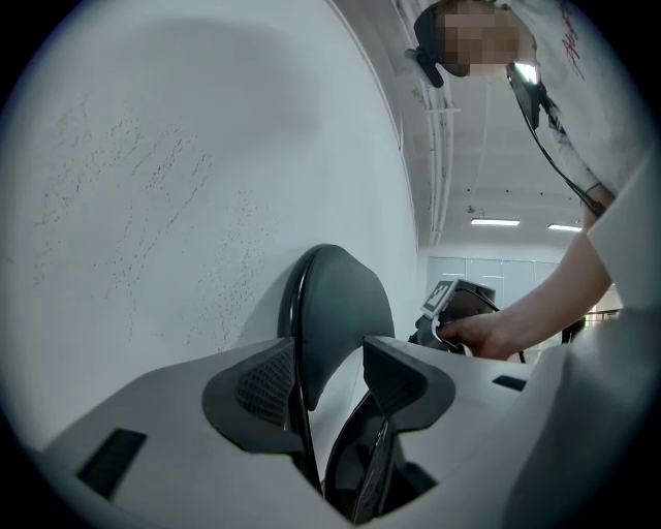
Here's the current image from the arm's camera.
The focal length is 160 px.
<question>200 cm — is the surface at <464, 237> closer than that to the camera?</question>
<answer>Nope</answer>
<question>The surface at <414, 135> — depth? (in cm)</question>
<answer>171.9 cm</answer>
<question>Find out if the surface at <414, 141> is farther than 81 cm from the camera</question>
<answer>Yep</answer>
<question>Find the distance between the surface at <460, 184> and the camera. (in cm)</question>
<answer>240.0 cm</answer>
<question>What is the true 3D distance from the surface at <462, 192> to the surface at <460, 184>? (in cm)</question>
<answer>27.7 cm</answer>
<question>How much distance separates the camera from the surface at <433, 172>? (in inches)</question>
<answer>62.3 in</answer>
